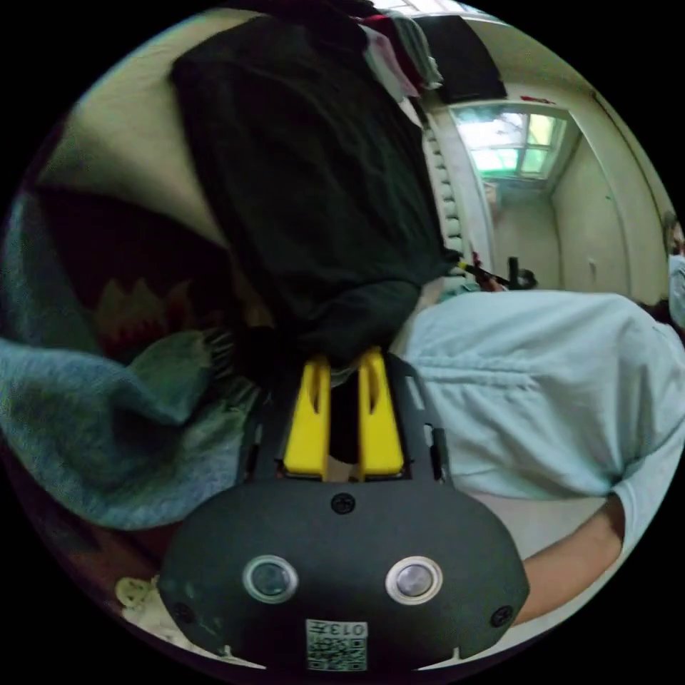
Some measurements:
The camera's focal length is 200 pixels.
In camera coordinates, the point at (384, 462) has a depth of 2.4 in.
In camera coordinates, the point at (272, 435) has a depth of 2.7 in.
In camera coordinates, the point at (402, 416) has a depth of 3.1 in.
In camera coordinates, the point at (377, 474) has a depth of 2.4 in.
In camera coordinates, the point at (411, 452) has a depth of 2.5 in.
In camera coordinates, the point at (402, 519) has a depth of 1.6 in.
